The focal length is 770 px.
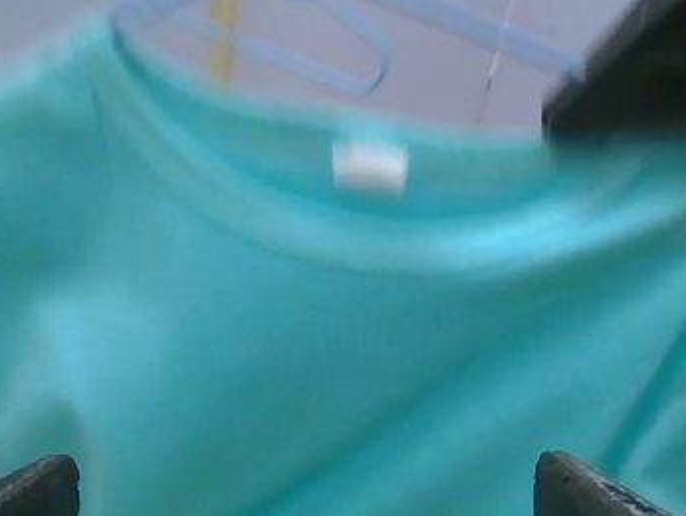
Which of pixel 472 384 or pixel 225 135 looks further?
pixel 472 384

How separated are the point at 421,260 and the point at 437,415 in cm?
7.4

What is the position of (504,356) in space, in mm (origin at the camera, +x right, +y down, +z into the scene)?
(65, 40, 308)

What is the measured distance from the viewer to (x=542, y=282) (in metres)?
0.29

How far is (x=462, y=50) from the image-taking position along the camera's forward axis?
1.09m

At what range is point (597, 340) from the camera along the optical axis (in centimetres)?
30.4

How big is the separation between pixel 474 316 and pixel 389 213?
51 millimetres

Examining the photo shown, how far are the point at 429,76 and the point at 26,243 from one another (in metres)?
0.86

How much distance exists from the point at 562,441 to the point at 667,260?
86 millimetres

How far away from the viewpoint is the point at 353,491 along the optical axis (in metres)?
0.33

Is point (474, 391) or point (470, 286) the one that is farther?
point (474, 391)

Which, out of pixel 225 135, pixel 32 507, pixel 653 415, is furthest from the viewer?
pixel 653 415

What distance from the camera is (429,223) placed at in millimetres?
290

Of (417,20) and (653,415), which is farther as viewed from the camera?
(417,20)

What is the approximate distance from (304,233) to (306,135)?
34 mm

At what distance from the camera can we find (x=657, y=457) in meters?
0.33

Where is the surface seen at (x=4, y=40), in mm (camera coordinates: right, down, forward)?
(-315, -201, 740)

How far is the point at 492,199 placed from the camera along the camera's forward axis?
290 millimetres

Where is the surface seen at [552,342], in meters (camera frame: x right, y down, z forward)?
(0.084, 0.034, 0.306)

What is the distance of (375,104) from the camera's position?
104.4 cm

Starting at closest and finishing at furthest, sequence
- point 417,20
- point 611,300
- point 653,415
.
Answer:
1. point 611,300
2. point 653,415
3. point 417,20

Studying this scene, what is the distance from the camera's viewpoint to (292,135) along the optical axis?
27.8 centimetres

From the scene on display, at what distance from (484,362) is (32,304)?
0.18 m
